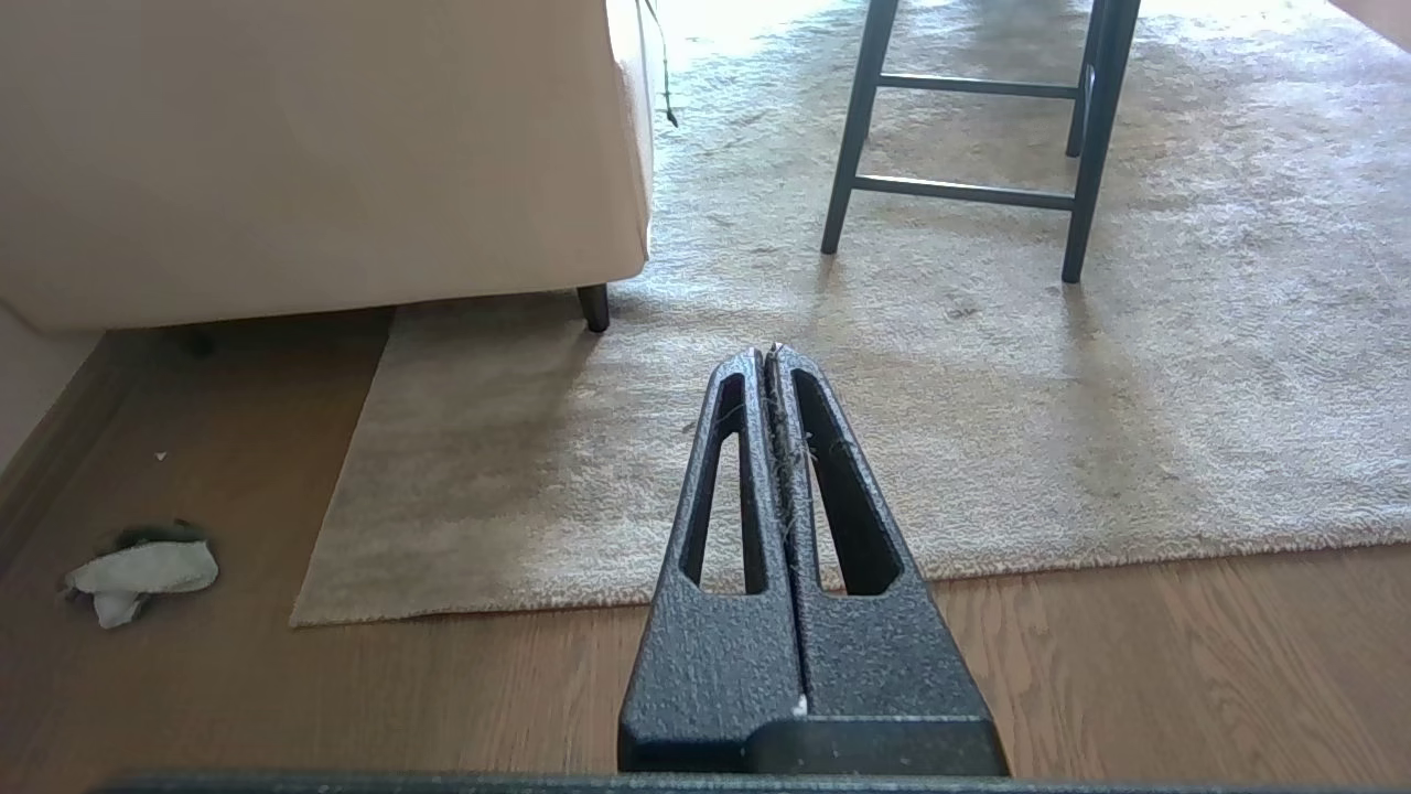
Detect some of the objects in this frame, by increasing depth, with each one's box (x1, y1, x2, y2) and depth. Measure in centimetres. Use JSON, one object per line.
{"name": "beige sofa", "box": [0, 0, 651, 330], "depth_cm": 78.7}
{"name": "white cloth", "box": [65, 541, 218, 629], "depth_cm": 82.2}
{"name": "dark wooden stool", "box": [821, 0, 1140, 283], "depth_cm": 87.0}
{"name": "beige rug", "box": [292, 0, 1411, 624], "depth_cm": 95.3}

